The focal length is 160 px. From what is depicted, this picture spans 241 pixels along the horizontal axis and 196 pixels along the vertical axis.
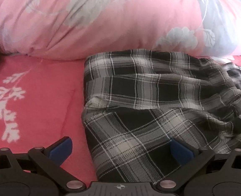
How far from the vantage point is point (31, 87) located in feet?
0.788

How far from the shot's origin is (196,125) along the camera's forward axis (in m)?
0.157

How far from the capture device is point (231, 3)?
35.1 centimetres

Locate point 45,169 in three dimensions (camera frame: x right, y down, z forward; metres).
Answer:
(-0.040, 0.038, 0.071)

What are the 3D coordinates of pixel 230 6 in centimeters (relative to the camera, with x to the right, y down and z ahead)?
(33.7, -28.7, 34.1)

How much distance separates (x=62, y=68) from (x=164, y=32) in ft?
0.728

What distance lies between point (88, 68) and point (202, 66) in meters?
0.184

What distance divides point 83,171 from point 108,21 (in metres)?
0.245

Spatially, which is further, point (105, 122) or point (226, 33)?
point (226, 33)

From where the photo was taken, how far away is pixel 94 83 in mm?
202

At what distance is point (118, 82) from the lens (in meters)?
0.205

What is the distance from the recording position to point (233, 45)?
0.363 m

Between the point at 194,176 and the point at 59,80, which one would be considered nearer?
the point at 194,176

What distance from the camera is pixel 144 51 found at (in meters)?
0.247

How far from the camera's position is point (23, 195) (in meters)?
0.049

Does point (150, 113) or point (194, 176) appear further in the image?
point (150, 113)

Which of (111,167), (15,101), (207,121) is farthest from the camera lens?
(15,101)

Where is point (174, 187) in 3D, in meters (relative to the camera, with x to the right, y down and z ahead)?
(0.024, 0.040, 0.060)

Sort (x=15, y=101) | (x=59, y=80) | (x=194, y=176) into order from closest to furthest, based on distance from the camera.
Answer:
1. (x=194, y=176)
2. (x=15, y=101)
3. (x=59, y=80)

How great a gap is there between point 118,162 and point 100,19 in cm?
23.7

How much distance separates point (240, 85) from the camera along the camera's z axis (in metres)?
0.286

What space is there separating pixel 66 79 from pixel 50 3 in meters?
0.146

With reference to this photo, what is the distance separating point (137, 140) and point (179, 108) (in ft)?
0.214
